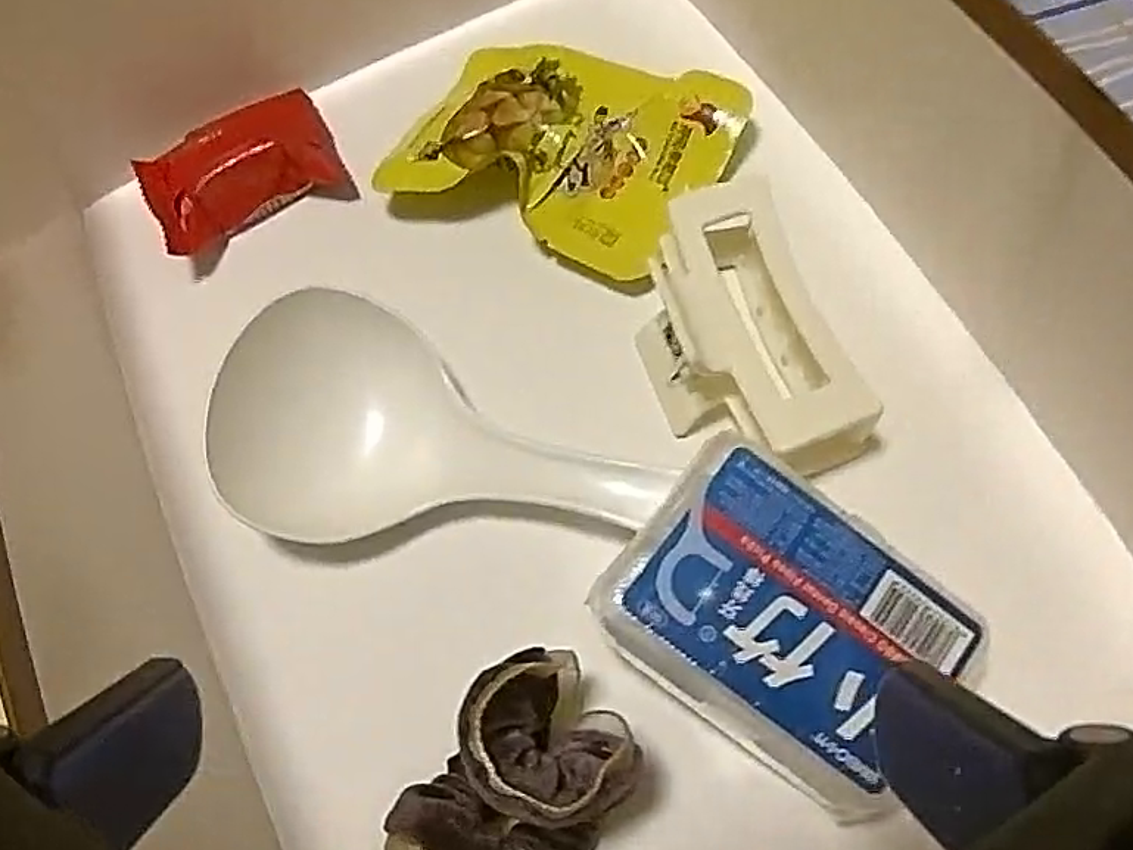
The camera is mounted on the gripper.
Q: Within the camera frame, is the red packet at pixel <261, 156> situated up or down from the white box at pixel <1113, 429>?
A: Up.
Q: If the red packet at pixel <261, 156> were slid to the white ladle at pixel <342, 429>, which way would it move in the image, down or up?
A: Down.
Q: Up or down in the image: which way must the white ladle at pixel <342, 429> move to reach the yellow snack packet at pixel <604, 143>?
A: Up.
Q: When the white box at pixel <1113, 429> is moved to the yellow snack packet at pixel <604, 143>, does it go right or left in the photo?
A: Left.
Q: Which way sideways should the white ladle at pixel <342, 429> move so that it sits halfway across the photo horizontally?
A: Right.
Q: With the red packet at pixel <261, 156> as the goal, is the required motion of the white box at pixel <1113, 429> to the left or to the right in the image?
A: Left.
